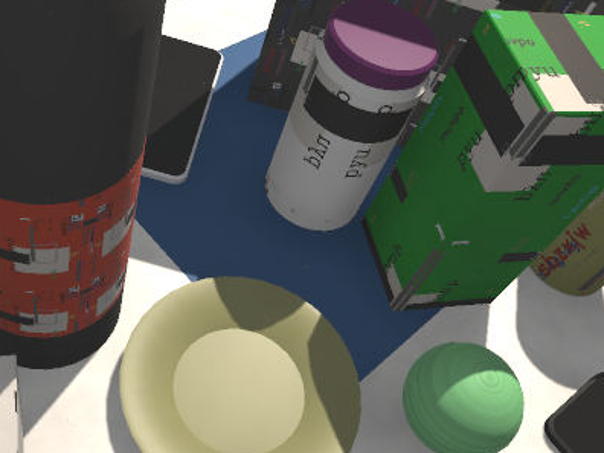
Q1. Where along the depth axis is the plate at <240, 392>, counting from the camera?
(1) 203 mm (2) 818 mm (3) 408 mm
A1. (3) 408 mm

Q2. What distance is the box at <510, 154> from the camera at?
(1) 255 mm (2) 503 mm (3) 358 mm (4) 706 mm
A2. (3) 358 mm

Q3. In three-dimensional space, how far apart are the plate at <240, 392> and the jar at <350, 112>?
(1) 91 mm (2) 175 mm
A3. (2) 175 mm

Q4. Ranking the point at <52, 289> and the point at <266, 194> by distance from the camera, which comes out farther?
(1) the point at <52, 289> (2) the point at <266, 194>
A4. (2) the point at <266, 194>

